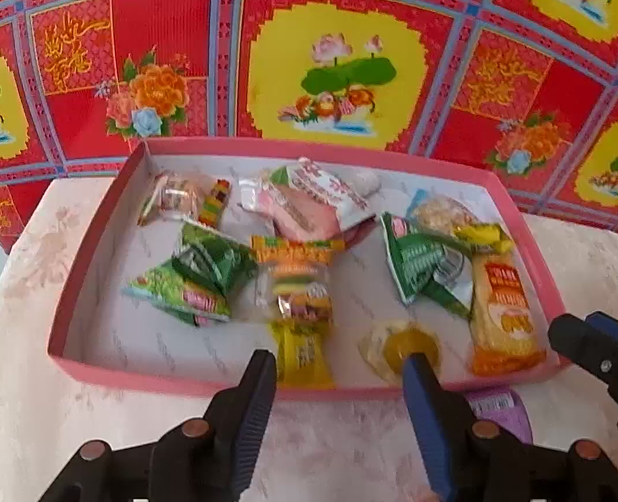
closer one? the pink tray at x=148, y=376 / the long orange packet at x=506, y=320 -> the pink tray
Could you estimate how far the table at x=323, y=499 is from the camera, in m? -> 0.128 m
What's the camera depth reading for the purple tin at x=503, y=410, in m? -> 0.146 m
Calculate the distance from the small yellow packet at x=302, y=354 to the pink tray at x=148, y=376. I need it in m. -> 0.069 m
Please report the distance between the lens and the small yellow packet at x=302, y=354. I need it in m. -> 0.155 m
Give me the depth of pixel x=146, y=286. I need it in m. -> 0.158 m
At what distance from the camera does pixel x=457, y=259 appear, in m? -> 0.187 m
